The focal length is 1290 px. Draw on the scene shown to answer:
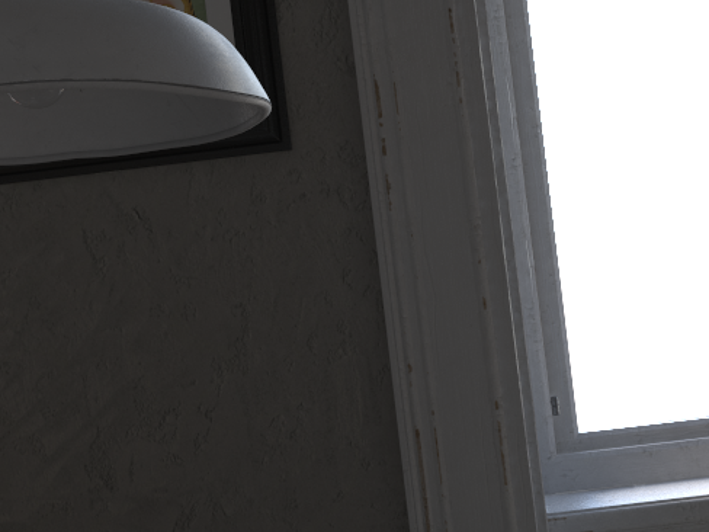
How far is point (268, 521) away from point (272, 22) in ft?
2.53

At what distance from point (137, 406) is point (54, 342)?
163 millimetres

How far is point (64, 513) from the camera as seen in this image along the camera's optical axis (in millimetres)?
2050

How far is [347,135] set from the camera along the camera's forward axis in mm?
2013

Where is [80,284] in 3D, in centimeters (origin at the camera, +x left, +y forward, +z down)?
(42, 206, 3)

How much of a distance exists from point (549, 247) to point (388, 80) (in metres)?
0.55

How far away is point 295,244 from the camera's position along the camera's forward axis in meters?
2.02

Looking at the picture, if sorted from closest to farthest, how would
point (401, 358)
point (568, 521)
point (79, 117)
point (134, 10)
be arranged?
1. point (134, 10)
2. point (79, 117)
3. point (401, 358)
4. point (568, 521)

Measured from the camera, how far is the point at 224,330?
2.03 meters

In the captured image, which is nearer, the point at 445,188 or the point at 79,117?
the point at 79,117

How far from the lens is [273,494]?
2.01 meters

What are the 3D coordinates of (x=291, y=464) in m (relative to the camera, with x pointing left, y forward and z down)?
(0.10, 2.01, 0.31)

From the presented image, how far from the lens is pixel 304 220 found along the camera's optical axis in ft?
6.62

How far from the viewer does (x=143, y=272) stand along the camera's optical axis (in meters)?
2.04

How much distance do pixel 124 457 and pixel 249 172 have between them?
482 millimetres

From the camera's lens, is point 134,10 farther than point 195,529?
No

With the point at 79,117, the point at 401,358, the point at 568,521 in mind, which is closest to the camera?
the point at 79,117

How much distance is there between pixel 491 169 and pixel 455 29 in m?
0.22

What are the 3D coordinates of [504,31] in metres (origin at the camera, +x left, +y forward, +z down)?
(-0.28, 2.36, -0.43)

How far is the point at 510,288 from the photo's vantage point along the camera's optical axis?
1.97 metres

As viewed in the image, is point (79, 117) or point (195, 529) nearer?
point (79, 117)

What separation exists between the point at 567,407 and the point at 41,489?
927mm

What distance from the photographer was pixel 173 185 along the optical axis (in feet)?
6.70
